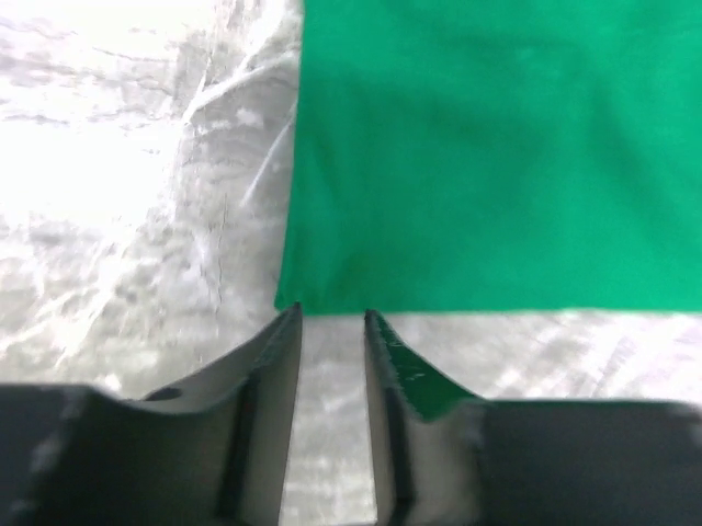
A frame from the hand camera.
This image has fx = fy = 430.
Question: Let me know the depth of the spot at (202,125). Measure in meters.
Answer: 0.142 m.

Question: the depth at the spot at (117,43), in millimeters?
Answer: 126 mm.

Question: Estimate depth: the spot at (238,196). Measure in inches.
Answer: 6.1 in.

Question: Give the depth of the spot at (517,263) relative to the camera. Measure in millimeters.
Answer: 198 mm.

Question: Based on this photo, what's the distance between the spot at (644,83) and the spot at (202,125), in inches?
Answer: 6.9 in.

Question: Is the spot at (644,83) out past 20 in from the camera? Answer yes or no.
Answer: No.

